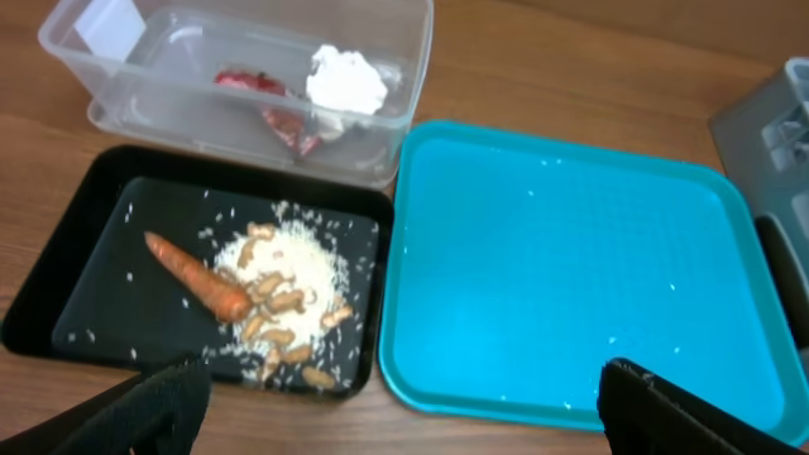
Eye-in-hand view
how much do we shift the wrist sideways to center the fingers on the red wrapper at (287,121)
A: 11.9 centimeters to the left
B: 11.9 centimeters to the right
A
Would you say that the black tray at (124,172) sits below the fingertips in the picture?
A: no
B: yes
A
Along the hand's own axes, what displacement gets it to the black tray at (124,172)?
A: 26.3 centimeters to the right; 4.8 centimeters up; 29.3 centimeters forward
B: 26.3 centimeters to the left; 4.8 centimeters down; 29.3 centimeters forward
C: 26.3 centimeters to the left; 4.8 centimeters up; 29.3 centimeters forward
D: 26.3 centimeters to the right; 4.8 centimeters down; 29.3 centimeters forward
B
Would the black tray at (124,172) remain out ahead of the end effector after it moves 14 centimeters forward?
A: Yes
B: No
A
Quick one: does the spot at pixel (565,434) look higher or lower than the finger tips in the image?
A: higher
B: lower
B
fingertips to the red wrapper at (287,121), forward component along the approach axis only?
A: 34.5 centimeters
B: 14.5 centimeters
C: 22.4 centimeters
A
